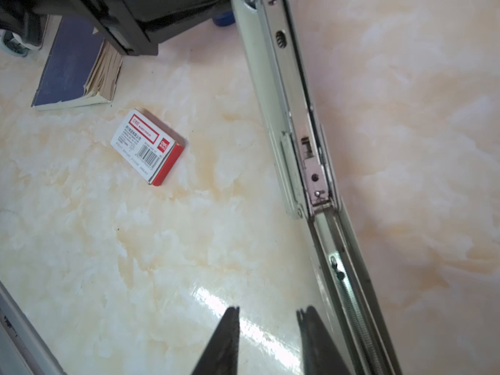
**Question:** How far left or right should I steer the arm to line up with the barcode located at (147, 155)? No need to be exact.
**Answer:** Approximately 10 cm left.

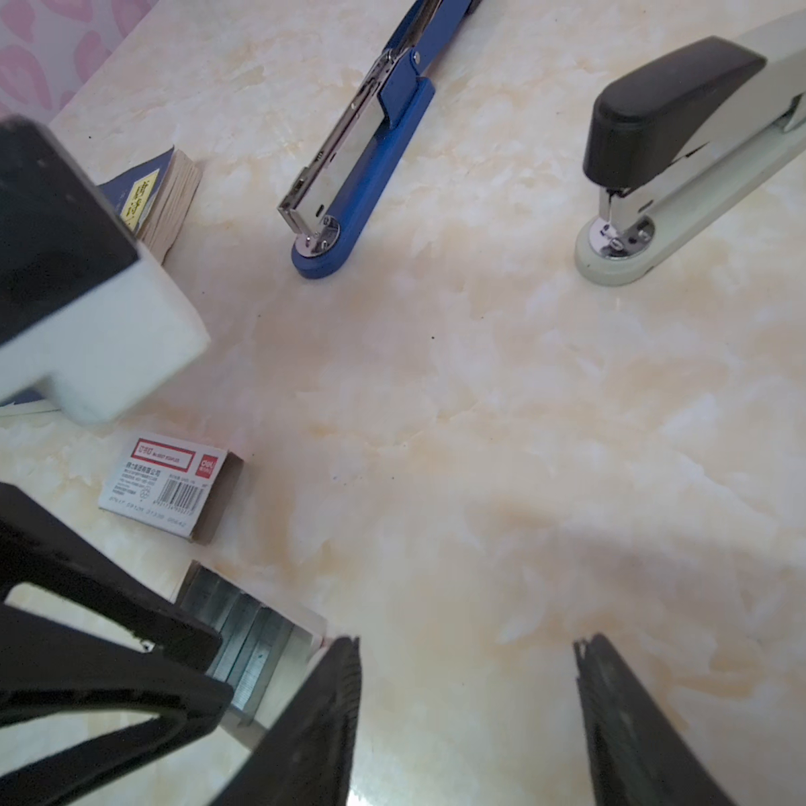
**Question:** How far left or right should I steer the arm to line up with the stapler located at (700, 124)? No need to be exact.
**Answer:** Approximately 9 cm right.

